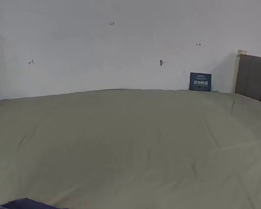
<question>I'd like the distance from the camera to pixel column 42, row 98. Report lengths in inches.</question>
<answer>Its depth is about 41.5 inches.</answer>
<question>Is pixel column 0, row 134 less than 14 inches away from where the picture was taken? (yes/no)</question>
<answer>No.</answer>
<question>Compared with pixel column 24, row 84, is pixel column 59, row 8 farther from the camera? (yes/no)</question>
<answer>No.</answer>
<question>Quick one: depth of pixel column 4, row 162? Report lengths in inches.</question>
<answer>Somewhere near 14.2 inches.</answer>
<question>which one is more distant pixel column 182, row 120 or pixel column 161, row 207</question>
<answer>Pixel column 182, row 120 is further away.</answer>
